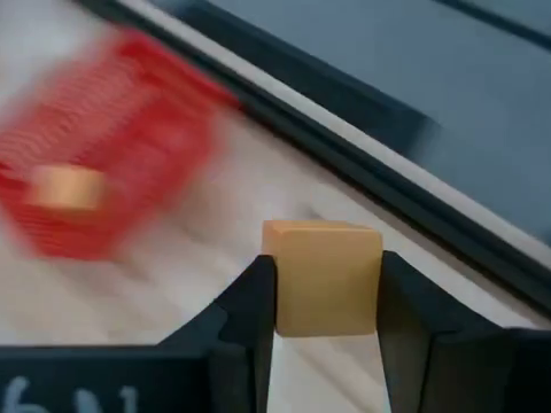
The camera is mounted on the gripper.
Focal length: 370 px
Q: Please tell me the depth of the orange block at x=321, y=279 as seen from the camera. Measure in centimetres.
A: 9.9
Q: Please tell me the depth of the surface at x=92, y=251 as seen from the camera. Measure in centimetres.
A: 23.9
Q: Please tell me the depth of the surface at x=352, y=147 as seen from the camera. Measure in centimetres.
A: 27.4
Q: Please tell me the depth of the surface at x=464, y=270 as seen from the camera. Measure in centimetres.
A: 24.5
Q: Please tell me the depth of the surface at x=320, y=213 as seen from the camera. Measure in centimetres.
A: 27.2
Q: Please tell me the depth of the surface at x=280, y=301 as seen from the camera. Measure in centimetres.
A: 10.0
